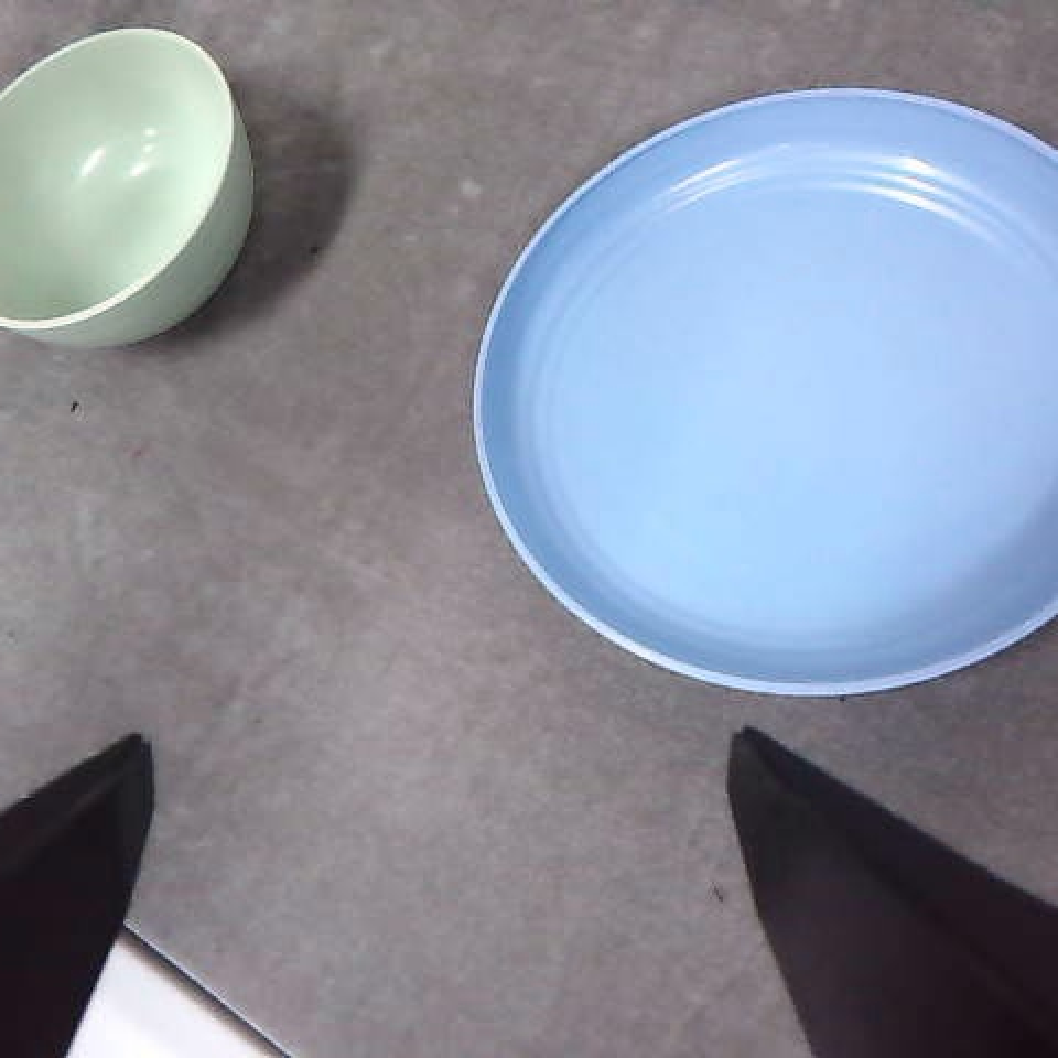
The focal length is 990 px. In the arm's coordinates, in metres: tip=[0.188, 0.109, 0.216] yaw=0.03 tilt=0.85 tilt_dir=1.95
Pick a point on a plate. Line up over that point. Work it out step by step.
Plate: pixel (810, 386)
Where the gripper would land: (678, 878)
Error right in the image ≈ 0.058 m
Error up in the image ≈ 0.150 m
Image right, in the arm's axes = (cos(yaw), sin(yaw)) = (cos(0.03), sin(0.03)) = (1.000, 0.030)
Image up, in the arm's axes = (-sin(yaw), cos(yaw)) = (-0.030, 1.000)
Move = error right * image right + error up * image up = 0.058 * (1.000, 0.030) + 0.150 * (-0.030, 1.000) = (0.054, 0.152) m
Goal = tip + move = (0.188, 0.109) + (0.054, 0.152) = (0.242, 0.261) m
Length of the move = sqrt(0.054^2 + 0.152^2) = 0.161 m
Already lined up (within 0.02 m)? 0.161 >= 0.02, so no
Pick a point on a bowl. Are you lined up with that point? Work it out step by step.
Bowl: pixel (91, 188)
Where the gripper would land: (678, 878)
Error right in the image ≈ -0.220 m
Error up in the image ≈ 0.287 m
Image right, in the arm's axes = (cos(yaw), sin(yaw)) = (cos(0.03), sin(0.03)) = (1.000, 0.030)
Image up, in the arm's axes = (-sin(yaw), cos(yaw)) = (-0.030, 1.000)
Move = error right * image right + error up * image up = -0.220 * (1.000, 0.030) + 0.287 * (-0.030, 1.000) = (-0.229, 0.280) m
Goal = tip + move = (0.188, 0.109) + (-0.229, 0.280) = (-0.041, 0.389) m
Length of the move = sqrt((-0.229)^2 + 0.280^2) = 0.362 m
Lined up (within 0.02 m)? 0.362 >= 0.02, so no
